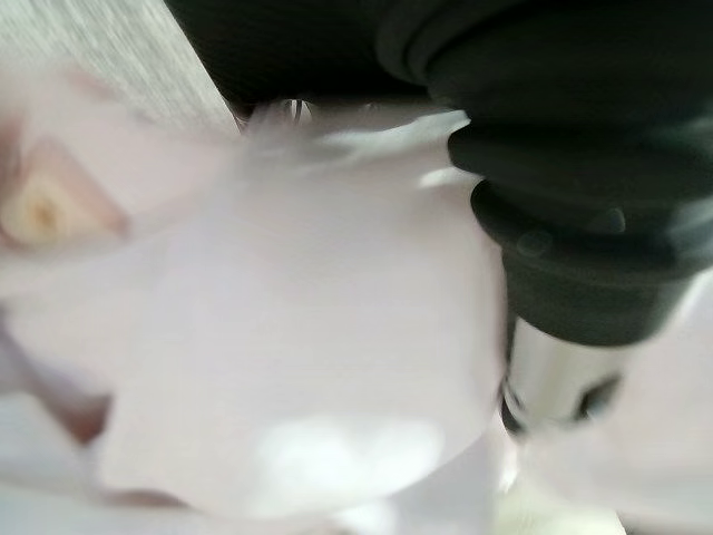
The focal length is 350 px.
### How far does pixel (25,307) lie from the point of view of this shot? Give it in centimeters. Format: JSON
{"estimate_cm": 11.6}

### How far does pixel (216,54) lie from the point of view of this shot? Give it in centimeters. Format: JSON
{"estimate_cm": 8.1}

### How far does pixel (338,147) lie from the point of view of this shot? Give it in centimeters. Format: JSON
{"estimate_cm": 10.0}

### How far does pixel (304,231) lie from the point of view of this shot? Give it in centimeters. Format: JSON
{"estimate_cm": 10.3}

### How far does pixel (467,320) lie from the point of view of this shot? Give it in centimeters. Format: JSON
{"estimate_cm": 10.8}

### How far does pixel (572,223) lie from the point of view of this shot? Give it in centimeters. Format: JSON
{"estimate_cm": 6.4}

